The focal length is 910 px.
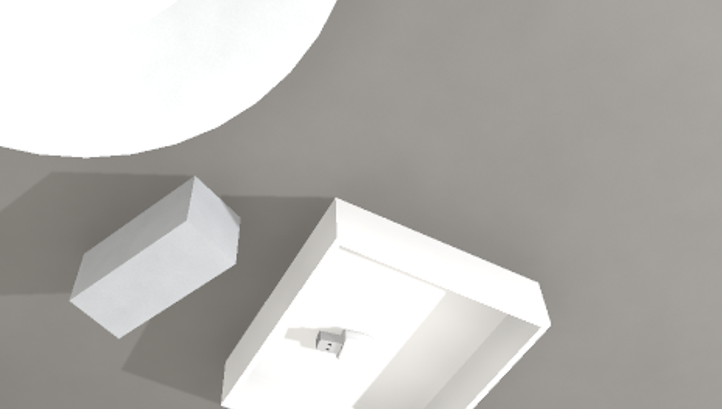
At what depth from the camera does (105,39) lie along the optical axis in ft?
1.185

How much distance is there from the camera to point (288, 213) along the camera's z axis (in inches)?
16.74

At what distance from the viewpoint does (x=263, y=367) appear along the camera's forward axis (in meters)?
0.483

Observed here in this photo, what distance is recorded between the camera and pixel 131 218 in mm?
423

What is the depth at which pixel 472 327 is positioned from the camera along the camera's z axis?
47.0 cm

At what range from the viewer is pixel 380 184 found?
0.417 meters
